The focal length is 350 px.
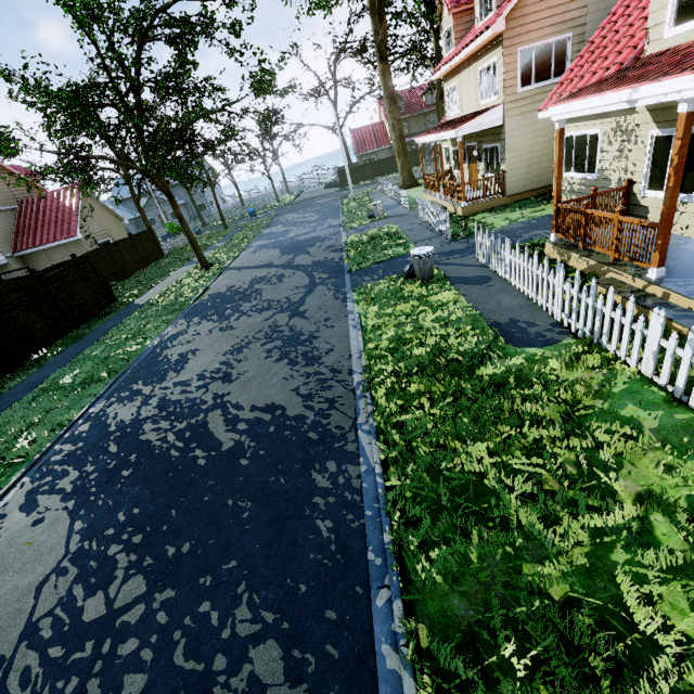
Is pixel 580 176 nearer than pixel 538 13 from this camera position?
Yes

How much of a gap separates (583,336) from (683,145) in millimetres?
3161

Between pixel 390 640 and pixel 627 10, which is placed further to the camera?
pixel 627 10

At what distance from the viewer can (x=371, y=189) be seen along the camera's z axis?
3675 cm

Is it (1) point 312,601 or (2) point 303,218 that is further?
(2) point 303,218

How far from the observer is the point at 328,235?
2073 cm

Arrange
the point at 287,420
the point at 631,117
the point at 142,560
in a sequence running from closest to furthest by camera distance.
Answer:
the point at 142,560 < the point at 287,420 < the point at 631,117

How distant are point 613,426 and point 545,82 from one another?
49.7 ft

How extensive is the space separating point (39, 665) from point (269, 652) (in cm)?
263

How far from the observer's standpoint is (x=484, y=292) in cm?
867

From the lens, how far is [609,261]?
7340 millimetres

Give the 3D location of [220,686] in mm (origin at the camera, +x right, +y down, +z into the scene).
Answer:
(-1159, 3119, 3184)

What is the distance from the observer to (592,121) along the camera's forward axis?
10609mm

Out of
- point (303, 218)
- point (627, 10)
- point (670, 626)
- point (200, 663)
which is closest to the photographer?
point (670, 626)

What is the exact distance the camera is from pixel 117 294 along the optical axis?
62.1ft

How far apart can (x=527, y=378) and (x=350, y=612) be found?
4267 mm

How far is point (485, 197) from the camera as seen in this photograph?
1558 centimetres

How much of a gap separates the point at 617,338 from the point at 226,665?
648 cm

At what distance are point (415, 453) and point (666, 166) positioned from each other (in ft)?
28.4

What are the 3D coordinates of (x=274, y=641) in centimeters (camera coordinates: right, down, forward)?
(-70, 288, 339)

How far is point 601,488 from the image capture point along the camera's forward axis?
12.8ft

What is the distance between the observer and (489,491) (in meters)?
4.24

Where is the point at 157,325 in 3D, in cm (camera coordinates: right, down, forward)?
(-710, -79, 1302)
